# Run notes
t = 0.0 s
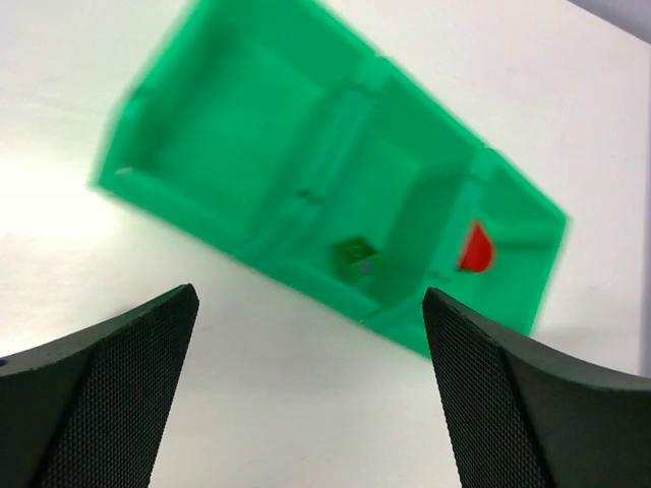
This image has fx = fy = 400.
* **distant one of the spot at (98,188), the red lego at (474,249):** The red lego at (474,249).
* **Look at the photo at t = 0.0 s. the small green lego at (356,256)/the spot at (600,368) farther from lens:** The small green lego at (356,256).
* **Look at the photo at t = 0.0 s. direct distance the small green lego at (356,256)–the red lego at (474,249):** 12.3 centimeters.
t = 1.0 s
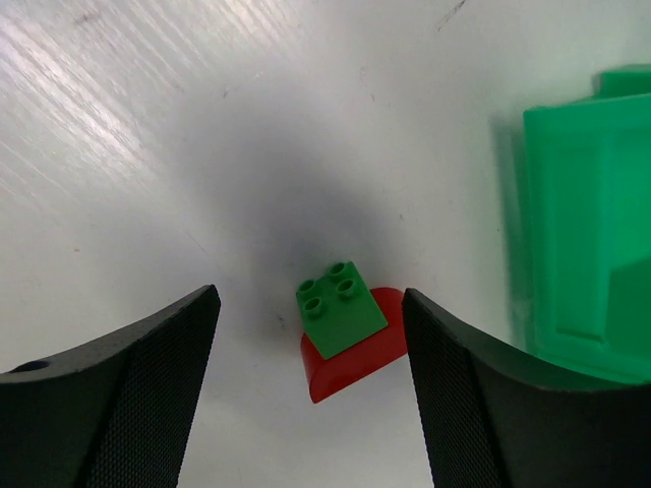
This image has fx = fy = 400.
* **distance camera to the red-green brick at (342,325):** 16.7 centimeters.
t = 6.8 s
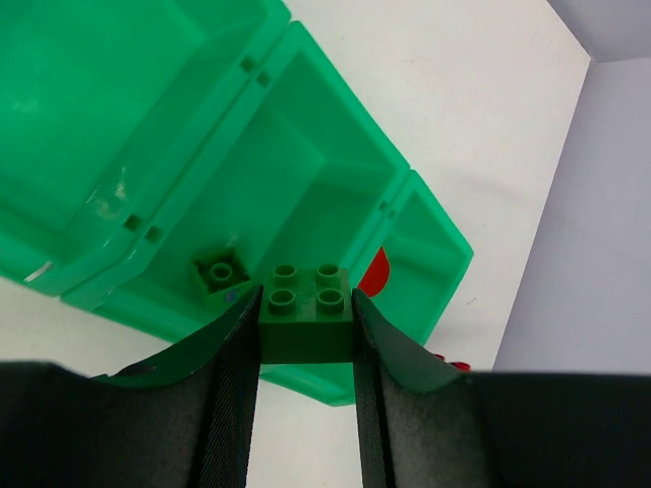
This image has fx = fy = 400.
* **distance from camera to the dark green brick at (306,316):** 12.4 centimeters.
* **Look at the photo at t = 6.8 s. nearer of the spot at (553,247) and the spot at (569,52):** The spot at (569,52).
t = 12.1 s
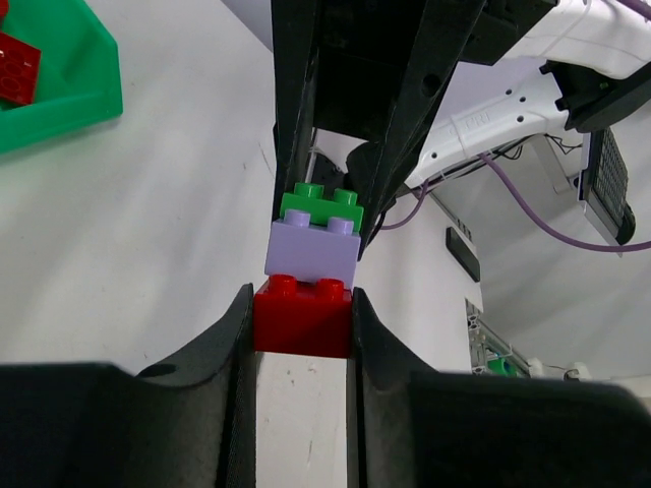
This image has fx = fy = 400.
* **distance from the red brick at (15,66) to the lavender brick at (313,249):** 34.4 centimeters.
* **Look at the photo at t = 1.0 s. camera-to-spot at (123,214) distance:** 16.2 centimeters.
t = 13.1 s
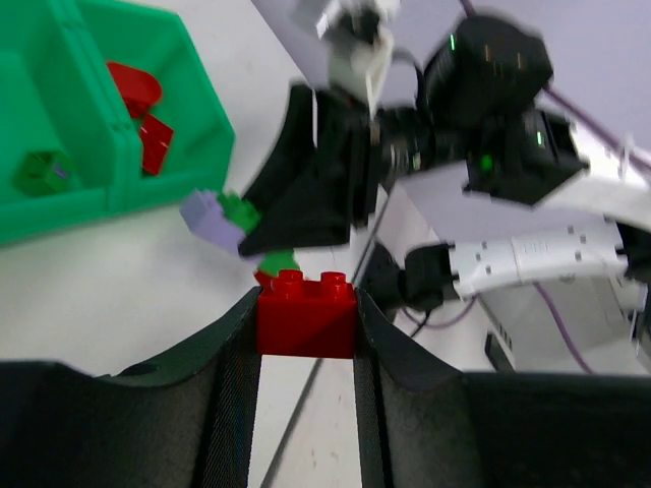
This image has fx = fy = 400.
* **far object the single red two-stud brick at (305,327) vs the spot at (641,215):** The spot at (641,215).
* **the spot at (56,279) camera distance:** 32.2 centimeters.
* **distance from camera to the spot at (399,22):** 62.8 centimeters.
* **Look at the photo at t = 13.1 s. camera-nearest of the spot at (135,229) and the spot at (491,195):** The spot at (491,195).
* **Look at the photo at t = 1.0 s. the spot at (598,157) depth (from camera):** 14.2 centimeters.
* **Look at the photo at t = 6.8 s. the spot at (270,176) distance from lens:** 28.8 centimeters.
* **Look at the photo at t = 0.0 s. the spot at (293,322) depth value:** 34.3 centimeters.
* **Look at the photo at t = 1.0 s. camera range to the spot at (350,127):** 16.5 centimeters.
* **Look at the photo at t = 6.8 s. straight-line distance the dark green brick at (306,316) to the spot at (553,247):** 57.2 centimeters.
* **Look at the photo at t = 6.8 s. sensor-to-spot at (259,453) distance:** 35.6 centimeters.
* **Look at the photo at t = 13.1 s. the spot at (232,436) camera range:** 9.3 centimeters.
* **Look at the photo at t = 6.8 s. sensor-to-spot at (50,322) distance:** 22.9 centimeters.
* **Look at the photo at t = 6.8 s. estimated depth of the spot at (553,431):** 3.1 centimeters.
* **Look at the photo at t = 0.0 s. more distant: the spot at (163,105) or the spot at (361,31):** The spot at (361,31).
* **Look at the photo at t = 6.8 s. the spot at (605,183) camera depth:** 53.9 centimeters.
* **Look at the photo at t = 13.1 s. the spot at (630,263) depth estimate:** 44.2 centimeters.
